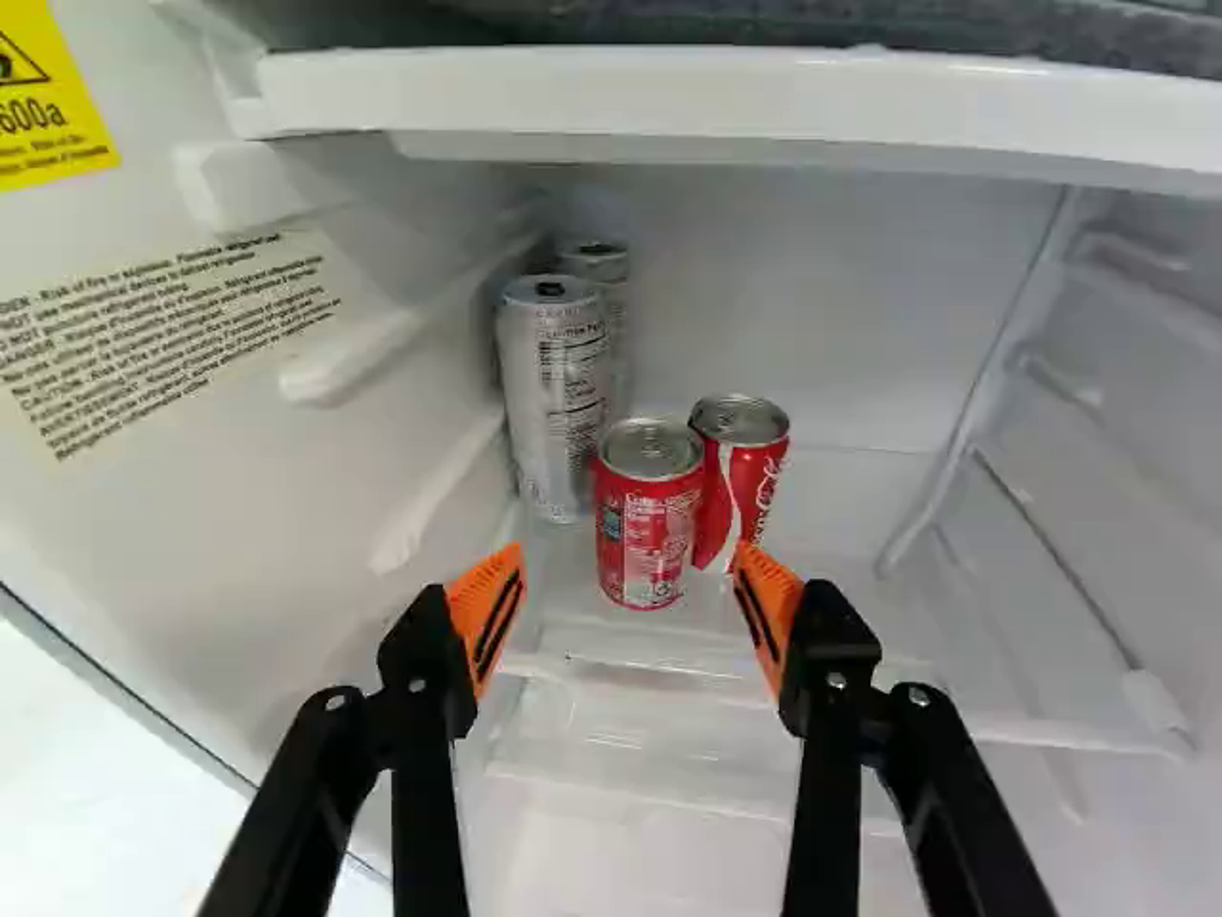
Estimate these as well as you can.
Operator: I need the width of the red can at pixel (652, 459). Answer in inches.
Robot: The red can at pixel (652, 459): about 2.1in.
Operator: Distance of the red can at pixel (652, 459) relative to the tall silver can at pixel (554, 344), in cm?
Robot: The distance is about 8.5cm.
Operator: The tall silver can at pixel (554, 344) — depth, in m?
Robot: Close to 0.251m.
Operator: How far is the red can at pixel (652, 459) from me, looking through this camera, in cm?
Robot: Approximately 23.3cm.
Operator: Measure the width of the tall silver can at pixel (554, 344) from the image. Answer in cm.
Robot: Something like 6.2cm.
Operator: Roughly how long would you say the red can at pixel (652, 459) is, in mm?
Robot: About 109mm, I think.
